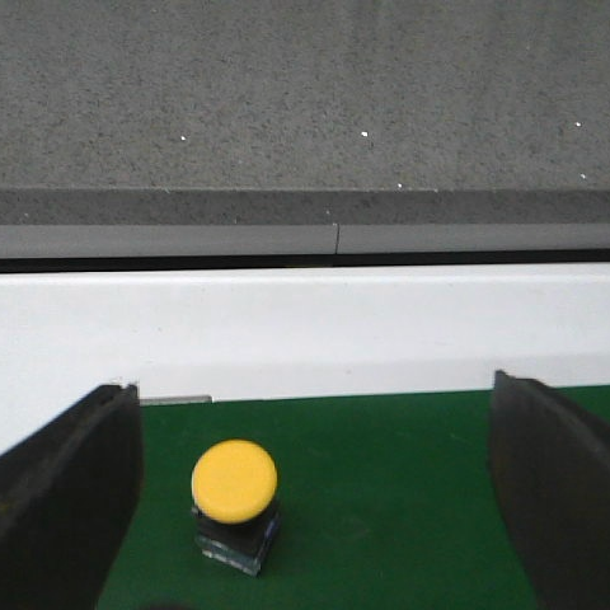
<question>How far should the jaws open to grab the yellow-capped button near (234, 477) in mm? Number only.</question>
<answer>37</answer>
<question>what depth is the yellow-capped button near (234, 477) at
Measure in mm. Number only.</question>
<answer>280</answer>
